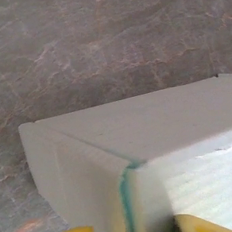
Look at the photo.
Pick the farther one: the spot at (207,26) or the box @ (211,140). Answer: Seen from the camera, of the spot at (207,26) and the box @ (211,140) the further one is the spot at (207,26).
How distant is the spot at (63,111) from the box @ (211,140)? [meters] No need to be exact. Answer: In the real scene, the box @ (211,140) and the spot at (63,111) are separated by 0.10 m, point to point.
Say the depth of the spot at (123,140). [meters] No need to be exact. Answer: The spot at (123,140) has a depth from the camera of 0.11 m.
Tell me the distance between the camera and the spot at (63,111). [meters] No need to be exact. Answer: From where the picture was taken, the spot at (63,111) is about 0.18 m away.
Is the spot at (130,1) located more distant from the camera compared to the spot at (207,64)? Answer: No
